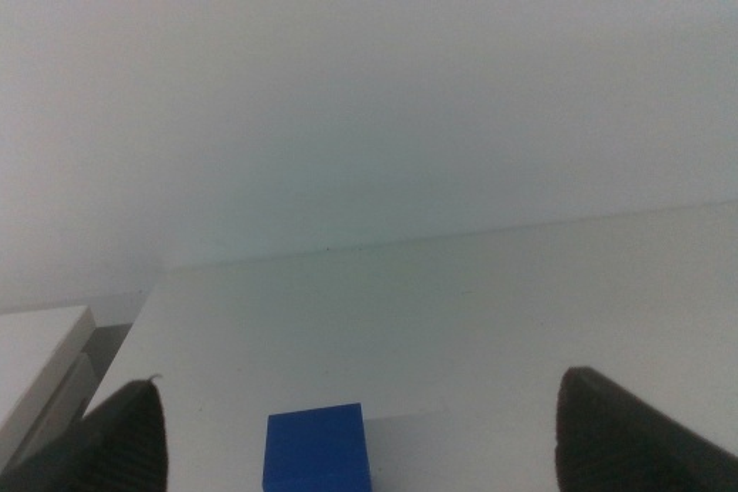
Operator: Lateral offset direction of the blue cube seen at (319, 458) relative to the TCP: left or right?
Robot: From what I can see, left.
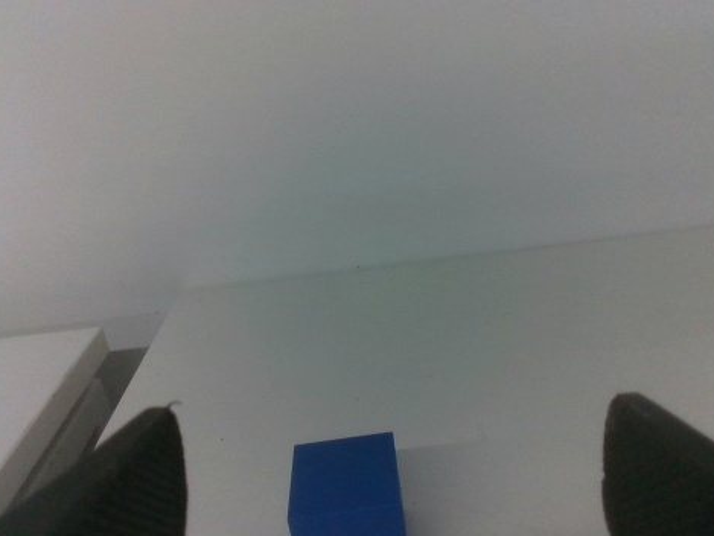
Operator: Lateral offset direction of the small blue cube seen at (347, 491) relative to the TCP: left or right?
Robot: From what I can see, left.
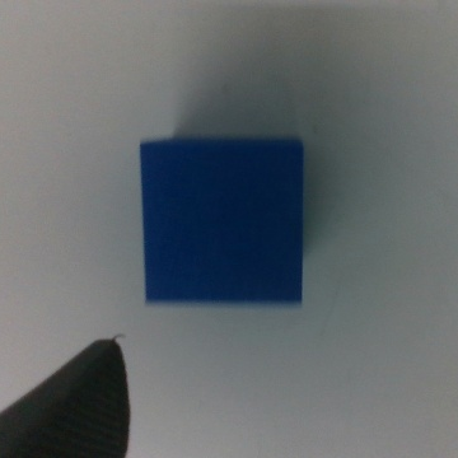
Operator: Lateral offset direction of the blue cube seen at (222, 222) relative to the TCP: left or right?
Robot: From what I can see, left.
